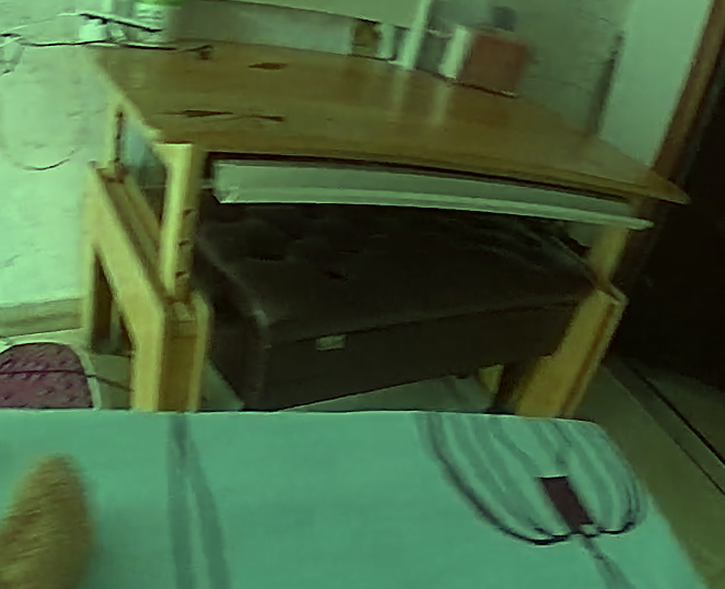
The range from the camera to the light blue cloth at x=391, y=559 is 28.2 cm.
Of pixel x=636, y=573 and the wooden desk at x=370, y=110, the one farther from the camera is the wooden desk at x=370, y=110.
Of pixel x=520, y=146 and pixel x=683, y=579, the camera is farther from pixel x=520, y=146.
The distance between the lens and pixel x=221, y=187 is 89.5 cm.
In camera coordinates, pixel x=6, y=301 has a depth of 145.0 cm.
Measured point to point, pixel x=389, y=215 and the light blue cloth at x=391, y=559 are 113.5 cm apart.
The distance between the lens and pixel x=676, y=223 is 195.3 cm.
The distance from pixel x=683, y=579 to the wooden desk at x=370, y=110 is 92.3 cm.
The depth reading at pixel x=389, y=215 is 138.1 cm.
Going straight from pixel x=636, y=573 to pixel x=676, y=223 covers 187.8 cm.
